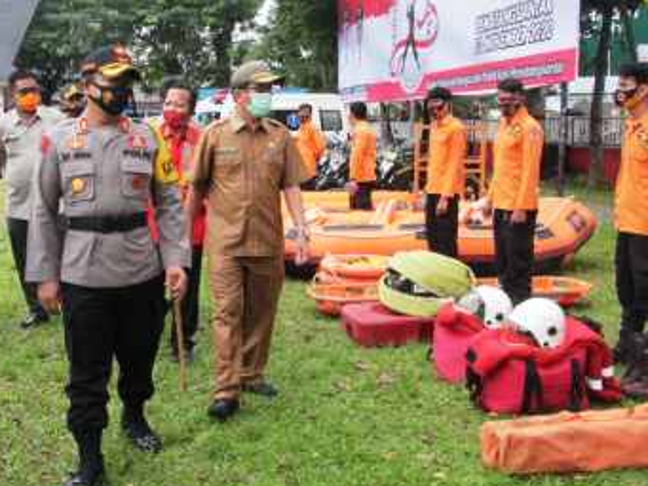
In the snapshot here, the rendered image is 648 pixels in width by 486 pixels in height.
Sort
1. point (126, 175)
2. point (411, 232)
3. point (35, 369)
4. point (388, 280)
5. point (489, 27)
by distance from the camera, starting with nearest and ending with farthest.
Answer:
1. point (126, 175)
2. point (35, 369)
3. point (388, 280)
4. point (411, 232)
5. point (489, 27)

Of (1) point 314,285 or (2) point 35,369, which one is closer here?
(2) point 35,369

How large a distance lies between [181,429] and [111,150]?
5.55 ft

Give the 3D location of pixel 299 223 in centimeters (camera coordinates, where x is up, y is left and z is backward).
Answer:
(12, 15, -521)

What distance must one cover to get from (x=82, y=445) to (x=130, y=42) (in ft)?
98.8

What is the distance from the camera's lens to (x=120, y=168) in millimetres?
3861

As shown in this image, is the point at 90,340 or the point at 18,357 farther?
the point at 18,357

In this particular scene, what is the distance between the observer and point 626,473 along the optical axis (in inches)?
169

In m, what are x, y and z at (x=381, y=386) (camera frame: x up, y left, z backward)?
(-0.90, -0.35, -5.61)

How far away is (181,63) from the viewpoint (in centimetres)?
3341

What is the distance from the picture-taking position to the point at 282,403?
17.2 ft

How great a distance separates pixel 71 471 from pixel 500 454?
2.03 metres

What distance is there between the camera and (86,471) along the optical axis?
394 centimetres

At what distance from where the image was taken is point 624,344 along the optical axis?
5810mm

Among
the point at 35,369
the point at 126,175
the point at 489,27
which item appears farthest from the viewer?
the point at 489,27

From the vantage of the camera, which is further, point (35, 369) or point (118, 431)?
point (35, 369)

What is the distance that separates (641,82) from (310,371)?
8.90 feet

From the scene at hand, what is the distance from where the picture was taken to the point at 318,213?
10279 millimetres

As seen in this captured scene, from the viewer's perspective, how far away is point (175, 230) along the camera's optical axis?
4165mm

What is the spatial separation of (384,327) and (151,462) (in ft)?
8.60

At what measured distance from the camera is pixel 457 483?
413cm

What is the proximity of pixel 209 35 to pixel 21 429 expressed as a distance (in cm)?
2999

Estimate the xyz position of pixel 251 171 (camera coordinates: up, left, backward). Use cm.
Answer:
(41, 42, -507)
